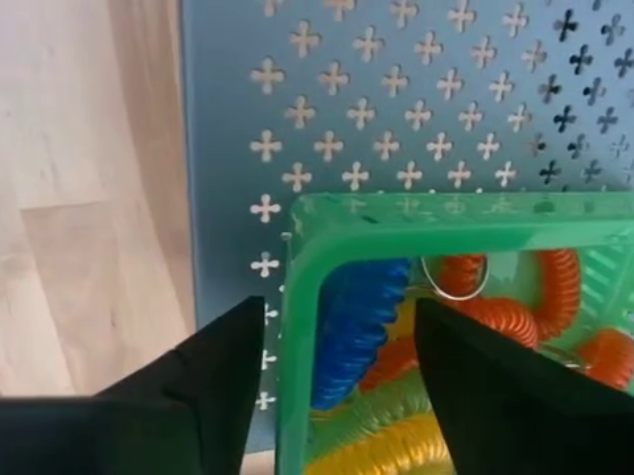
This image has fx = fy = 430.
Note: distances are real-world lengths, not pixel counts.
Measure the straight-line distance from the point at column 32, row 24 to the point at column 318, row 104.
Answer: approx 7.3 inches
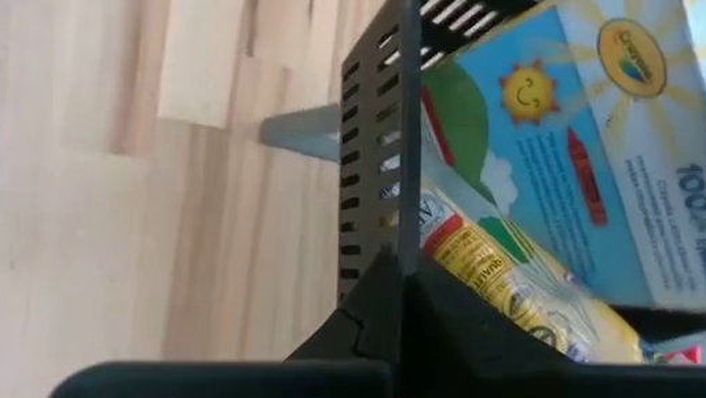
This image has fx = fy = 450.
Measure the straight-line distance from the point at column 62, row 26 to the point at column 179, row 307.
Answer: approx 6.7 inches
